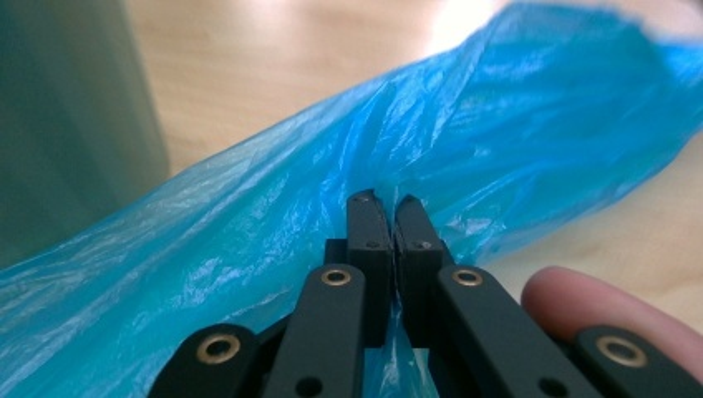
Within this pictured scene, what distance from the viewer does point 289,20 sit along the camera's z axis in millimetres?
278

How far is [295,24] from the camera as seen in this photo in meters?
0.275

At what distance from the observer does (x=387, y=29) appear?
0.921 feet

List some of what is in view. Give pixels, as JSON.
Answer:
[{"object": "green bucket", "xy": [67, 125]}, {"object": "blue bag", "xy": [249, 241]}]
